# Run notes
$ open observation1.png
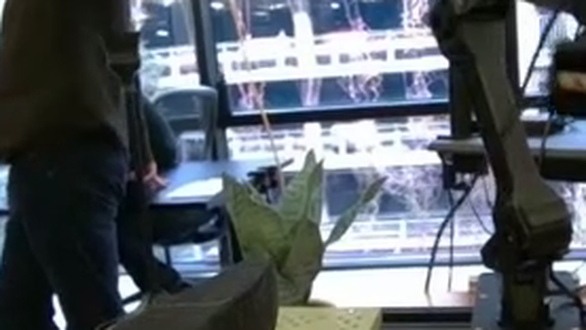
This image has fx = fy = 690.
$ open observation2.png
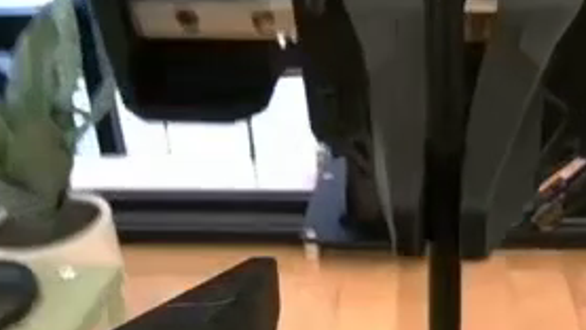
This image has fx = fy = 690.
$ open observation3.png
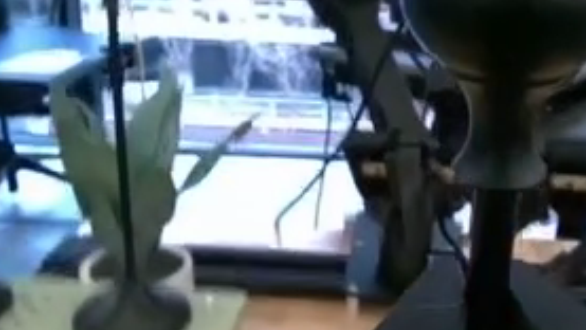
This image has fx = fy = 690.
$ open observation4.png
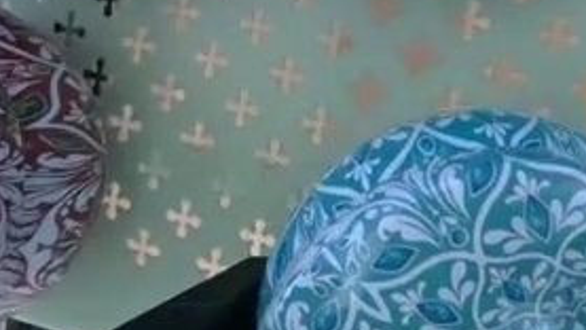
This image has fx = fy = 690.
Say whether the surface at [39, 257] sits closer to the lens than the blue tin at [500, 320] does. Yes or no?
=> no
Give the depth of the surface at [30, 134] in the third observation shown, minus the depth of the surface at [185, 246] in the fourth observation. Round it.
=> 3.1 meters
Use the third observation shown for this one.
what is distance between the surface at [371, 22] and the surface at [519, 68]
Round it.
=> 0.7 meters
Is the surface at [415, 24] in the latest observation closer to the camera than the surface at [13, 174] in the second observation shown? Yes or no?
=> yes
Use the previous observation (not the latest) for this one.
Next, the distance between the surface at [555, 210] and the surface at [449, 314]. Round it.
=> 0.4 meters
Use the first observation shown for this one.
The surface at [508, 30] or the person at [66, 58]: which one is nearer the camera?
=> the surface at [508, 30]
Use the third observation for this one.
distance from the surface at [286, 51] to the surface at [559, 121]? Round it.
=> 2.4 meters
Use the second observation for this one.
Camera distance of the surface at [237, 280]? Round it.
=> 0.1 meters
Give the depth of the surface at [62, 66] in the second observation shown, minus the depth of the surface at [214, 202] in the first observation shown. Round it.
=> -1.5 meters
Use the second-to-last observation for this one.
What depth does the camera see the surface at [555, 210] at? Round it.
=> 0.5 meters
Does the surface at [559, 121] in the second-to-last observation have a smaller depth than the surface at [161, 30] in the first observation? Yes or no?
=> yes
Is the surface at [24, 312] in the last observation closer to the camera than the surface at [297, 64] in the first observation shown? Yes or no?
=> yes
